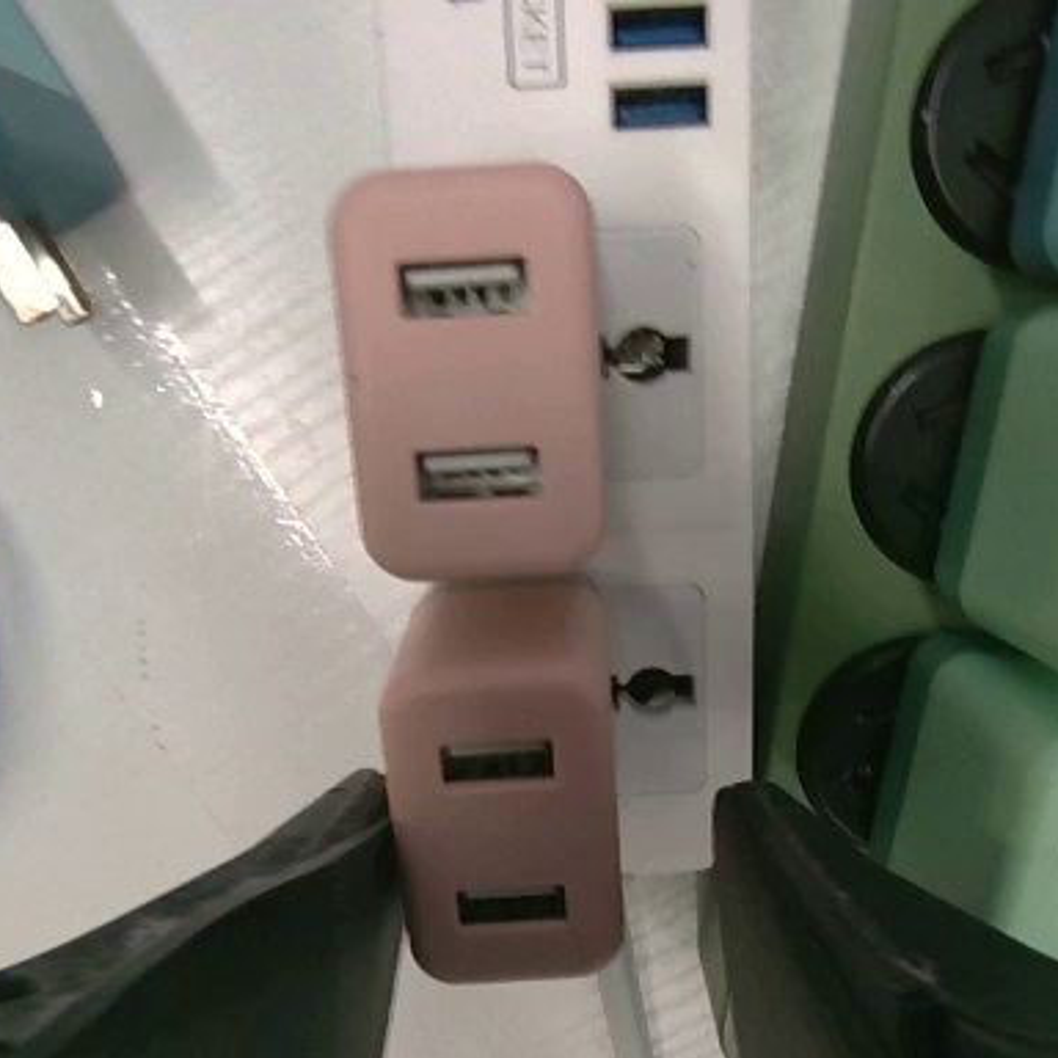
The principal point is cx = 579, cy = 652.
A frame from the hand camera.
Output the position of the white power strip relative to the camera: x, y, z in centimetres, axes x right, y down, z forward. (-1.1, -7.3, 13.8)
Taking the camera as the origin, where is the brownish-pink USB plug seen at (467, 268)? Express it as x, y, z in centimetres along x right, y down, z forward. (-1.1, -3.6, 10.2)
